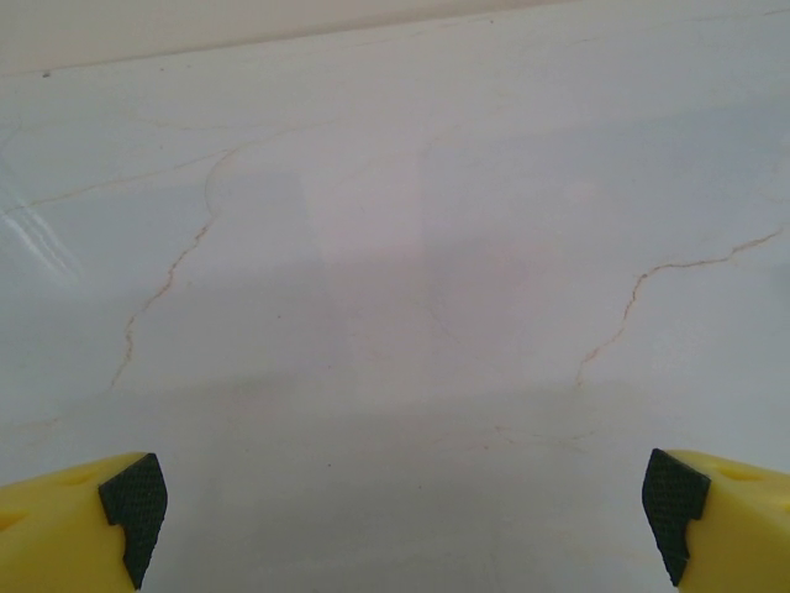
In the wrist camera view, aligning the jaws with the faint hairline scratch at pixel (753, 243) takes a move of 6.1 in to the right and 0.0 in up.
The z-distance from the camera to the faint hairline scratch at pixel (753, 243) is 8.3 in.
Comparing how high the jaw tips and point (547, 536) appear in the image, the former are higher.
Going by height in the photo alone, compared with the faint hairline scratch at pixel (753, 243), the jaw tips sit lower.
